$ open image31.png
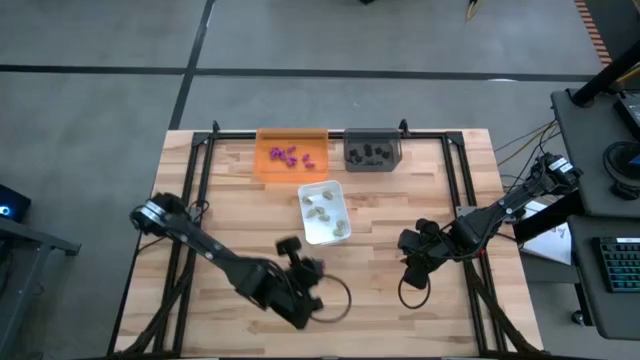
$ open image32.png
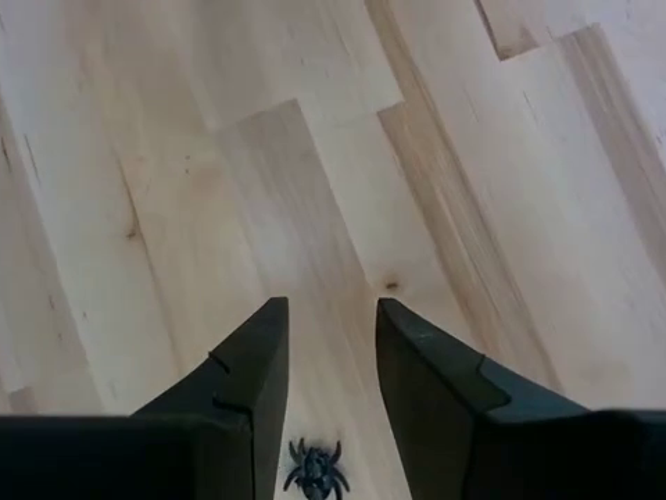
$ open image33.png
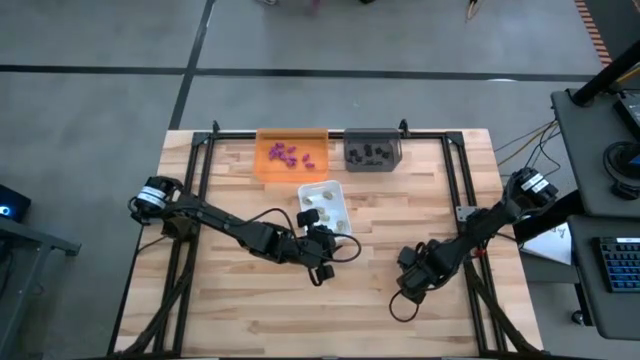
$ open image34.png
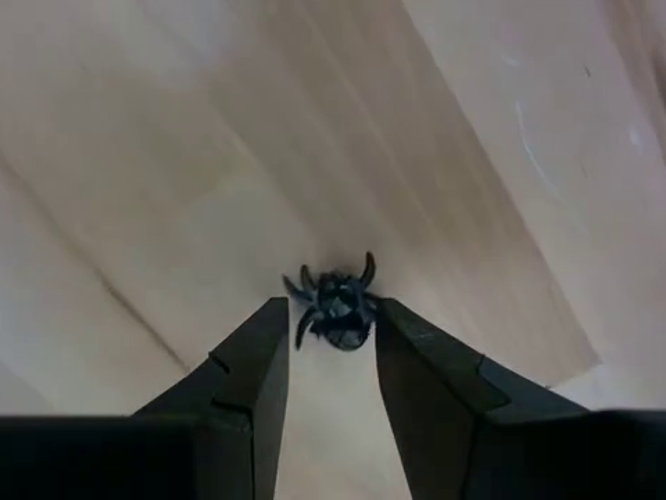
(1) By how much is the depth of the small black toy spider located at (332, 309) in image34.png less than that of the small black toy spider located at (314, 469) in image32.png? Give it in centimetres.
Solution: 7.8 cm
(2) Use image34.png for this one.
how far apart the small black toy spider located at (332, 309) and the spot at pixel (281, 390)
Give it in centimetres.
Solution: 3.4 cm
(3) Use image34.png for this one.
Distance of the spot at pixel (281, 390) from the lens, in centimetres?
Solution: 8.4 cm
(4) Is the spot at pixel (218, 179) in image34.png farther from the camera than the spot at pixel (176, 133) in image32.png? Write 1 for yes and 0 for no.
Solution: 0
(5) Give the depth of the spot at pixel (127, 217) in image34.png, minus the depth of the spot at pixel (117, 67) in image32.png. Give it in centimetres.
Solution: -10.1 cm
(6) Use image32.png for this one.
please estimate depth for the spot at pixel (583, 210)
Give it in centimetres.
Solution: 19.4 cm
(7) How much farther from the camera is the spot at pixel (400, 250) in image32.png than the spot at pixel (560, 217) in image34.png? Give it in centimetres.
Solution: 8.5 cm
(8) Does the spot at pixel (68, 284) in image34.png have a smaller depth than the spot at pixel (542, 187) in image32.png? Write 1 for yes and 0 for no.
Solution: 1
